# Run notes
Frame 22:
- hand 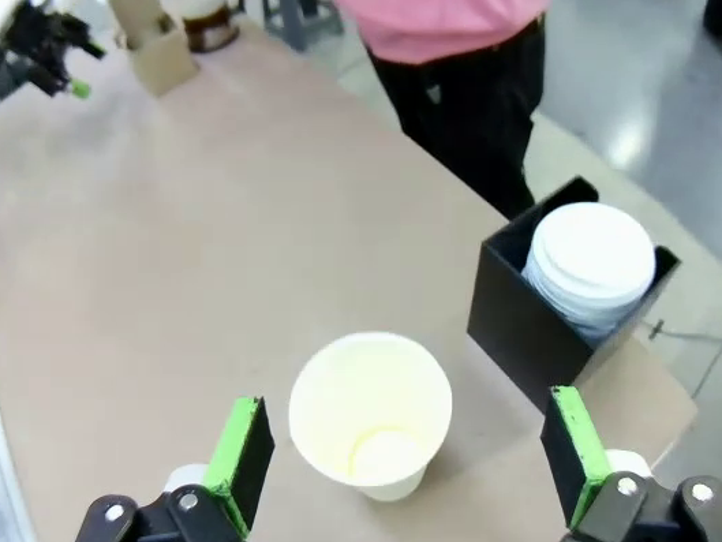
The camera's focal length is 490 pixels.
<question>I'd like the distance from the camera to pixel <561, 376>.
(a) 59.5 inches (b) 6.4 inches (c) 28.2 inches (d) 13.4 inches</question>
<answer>(d) 13.4 inches</answer>
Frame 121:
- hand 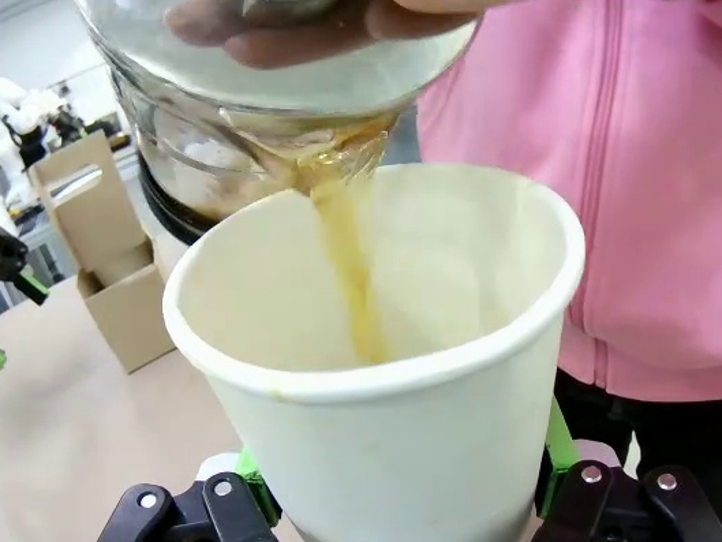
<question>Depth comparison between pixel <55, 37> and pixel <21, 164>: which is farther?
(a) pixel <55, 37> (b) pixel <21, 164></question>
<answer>(a) pixel <55, 37></answer>
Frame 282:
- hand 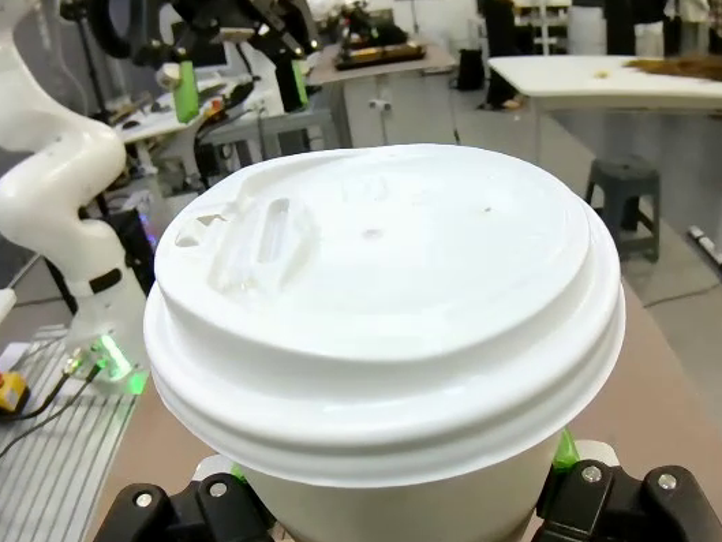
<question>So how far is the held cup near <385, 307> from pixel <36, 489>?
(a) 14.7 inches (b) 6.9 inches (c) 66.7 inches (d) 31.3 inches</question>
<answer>(d) 31.3 inches</answer>
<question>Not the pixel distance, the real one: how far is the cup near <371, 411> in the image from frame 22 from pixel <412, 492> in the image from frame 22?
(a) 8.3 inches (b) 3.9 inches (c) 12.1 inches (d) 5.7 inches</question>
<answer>(b) 3.9 inches</answer>
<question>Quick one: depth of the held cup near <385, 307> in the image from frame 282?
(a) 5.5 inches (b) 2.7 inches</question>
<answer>(b) 2.7 inches</answer>
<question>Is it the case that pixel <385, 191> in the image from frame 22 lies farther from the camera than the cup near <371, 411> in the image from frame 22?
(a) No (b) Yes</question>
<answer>(b) Yes</answer>
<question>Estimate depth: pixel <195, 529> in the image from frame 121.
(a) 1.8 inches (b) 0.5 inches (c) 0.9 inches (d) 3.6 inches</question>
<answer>(d) 3.6 inches</answer>
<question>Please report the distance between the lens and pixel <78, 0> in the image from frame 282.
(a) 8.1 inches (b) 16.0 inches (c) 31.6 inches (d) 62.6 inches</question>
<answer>(d) 62.6 inches</answer>
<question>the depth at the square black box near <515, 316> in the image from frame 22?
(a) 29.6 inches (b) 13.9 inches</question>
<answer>(b) 13.9 inches</answer>
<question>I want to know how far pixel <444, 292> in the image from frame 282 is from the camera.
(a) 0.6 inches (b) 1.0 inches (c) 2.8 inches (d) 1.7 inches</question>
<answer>(c) 2.8 inches</answer>
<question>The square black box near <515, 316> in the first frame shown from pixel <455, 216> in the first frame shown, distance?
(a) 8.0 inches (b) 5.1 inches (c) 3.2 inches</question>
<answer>(a) 8.0 inches</answer>
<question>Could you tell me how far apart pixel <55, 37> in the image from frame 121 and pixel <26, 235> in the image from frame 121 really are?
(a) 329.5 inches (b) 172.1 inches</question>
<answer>(b) 172.1 inches</answer>
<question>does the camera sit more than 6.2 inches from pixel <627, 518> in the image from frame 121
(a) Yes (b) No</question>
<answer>(b) No</answer>
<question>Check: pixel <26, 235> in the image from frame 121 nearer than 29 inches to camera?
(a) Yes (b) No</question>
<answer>(b) No</answer>
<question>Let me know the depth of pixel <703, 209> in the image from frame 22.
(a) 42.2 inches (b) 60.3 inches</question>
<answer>(b) 60.3 inches</answer>
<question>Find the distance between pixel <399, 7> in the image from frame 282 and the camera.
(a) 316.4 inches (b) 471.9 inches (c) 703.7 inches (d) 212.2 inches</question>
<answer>(d) 212.2 inches</answer>
